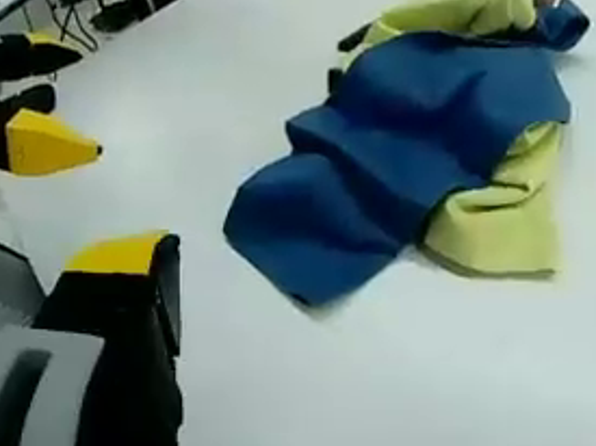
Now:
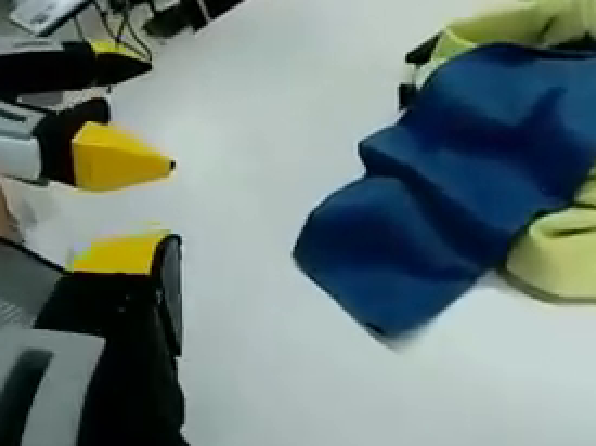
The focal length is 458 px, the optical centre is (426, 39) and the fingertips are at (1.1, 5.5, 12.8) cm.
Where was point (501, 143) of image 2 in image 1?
[423, 125]
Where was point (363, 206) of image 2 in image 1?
[289, 182]
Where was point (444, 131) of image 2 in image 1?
[369, 112]
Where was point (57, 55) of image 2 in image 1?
out of view
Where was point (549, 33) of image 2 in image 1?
[476, 23]
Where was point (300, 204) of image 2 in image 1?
[228, 182]
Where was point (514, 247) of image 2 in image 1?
[432, 222]
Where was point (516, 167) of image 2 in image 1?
[437, 147]
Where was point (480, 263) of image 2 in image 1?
[400, 237]
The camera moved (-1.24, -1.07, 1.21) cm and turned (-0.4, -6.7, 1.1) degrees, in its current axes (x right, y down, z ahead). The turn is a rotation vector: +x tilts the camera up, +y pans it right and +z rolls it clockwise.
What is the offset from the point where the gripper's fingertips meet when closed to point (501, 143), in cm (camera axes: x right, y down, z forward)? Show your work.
In image 1: (423, 125)
Lens distortion: too large to triangulate
Estimated depth ≈ 24.6 cm
Right of the camera ≈ 4.1 cm
Down from the camera ≈ 5.8 cm
Offset = (right, down, depth) - fingertips = (4.1, 5.8, 24.6) - (1.1, 5.5, 12.8) = (3.0, 0.3, 11.8) cm
If I closed now, would that point be between the fingertips? no
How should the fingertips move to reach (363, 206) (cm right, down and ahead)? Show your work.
In image 1: (289, 182)
Lens distortion: noticeable, but triangulation still works here
With the camera's turn undone = (289, 182) rotated by (0.4, 6.7, -1.1) degrees = (348, 177)
Parallax in y = 177 - 206 = -29 px
Pixels from centre = 177 - 39 = 138 px
Depth = (focal length * move down - pixels from centre * move ahead) / parallax = (458 * (-1.07) - 138 * 1.21) / (-29) = (-490.06 - 166.98) / (-29) = -657.04 / (-29) = 22.7 cm
Right of the camera ≈ -3.3 cm
Down from the camera ≈ 8.8 cm
Offset = (right, down, depth) - fingertips = (-3.3, 8.8, 22.7) - (1.1, 5.5, 12.8) = (-4.4, 3.3, 9.9) cm
If I closed now, would that point be between the fingertips? no
